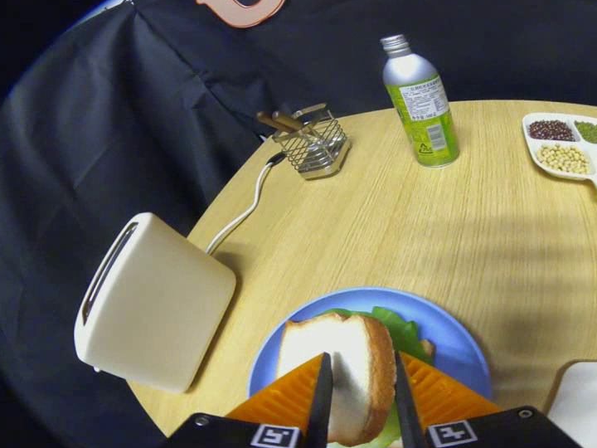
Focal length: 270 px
[request] how far apart the round blue plate at (x=454, y=337) and pixel (x=195, y=153)
(in inches) Tell me briefly.
[reply] About 41 inches, straight-line.
[request] Find the depth of pixel (x=429, y=193). (in inches) Tell me briefly.
[reply] The depth is 12 inches.
[request] Pixel (x=429, y=193) and the pale crusted bread slice at (x=339, y=370): distance? (in inches) Tell me briefly.
[reply] Roughly 10 inches.
[request] Checking: how far is pixel (x=264, y=352) from pixel (x=232, y=158)? (in inches) Tell me briefly.
[reply] About 37 inches, straight-line.
[request] Would you say the pale crusted bread slice at (x=339, y=370) sits under 9 inches away from the camera?
[reply] Yes
[request] Out of pixel (x=357, y=204) and the round blue plate at (x=454, y=337), which is closer in? Tell me briefly.
[reply] Closer: the round blue plate at (x=454, y=337)
